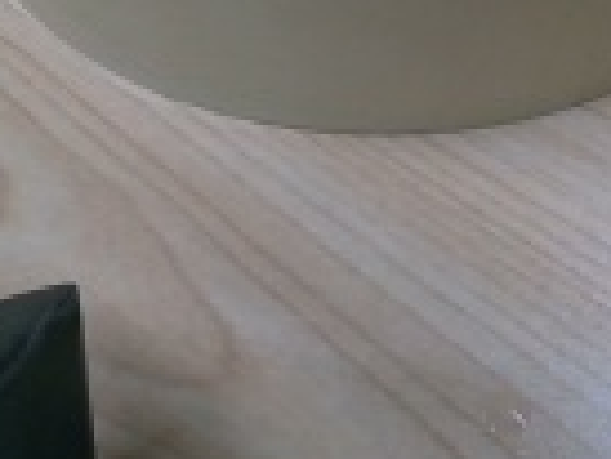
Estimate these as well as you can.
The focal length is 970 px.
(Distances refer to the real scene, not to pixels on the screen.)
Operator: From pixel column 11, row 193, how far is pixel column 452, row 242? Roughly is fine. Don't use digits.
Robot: five centimetres
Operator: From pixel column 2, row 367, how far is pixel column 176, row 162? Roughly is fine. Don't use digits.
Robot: six centimetres
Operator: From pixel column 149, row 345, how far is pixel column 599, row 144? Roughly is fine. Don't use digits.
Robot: six centimetres
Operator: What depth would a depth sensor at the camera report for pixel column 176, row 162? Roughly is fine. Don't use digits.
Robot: twelve centimetres
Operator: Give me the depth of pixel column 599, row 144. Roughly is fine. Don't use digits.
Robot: twelve centimetres
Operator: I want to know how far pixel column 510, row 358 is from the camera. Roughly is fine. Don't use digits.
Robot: eleven centimetres
